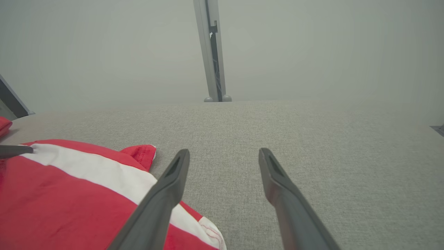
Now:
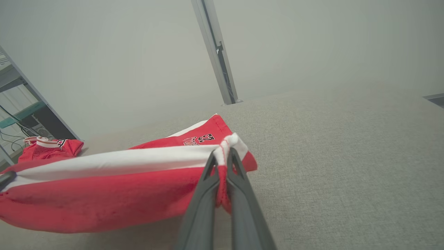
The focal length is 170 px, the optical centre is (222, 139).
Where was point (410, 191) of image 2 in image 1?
out of view
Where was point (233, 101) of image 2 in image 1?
[219, 95]
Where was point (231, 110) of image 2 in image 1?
[216, 112]
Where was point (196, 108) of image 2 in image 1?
[175, 96]
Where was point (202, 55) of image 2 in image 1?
[190, 33]
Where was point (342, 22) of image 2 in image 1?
[356, 29]
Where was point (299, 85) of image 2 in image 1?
[296, 91]
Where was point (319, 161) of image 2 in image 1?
[338, 228]
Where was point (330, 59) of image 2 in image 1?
[334, 69]
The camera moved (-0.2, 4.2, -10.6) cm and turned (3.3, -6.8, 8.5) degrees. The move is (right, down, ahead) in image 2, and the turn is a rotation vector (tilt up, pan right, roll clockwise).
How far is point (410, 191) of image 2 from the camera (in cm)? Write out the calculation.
In image 1: out of view, so can't triangulate
Depth by eye ≈ 17.4 cm
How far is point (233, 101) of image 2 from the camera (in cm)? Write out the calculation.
In image 1: (219, 95)
Lens distortion: small
Without the rotation = (219, 95) rotated by (-3.3, 6.8, -8.5) degrees = (233, 105)
Shift in y = 105 - 101 = 4 px, too small to triangulate
Depth by eye ≈ 82.5 cm
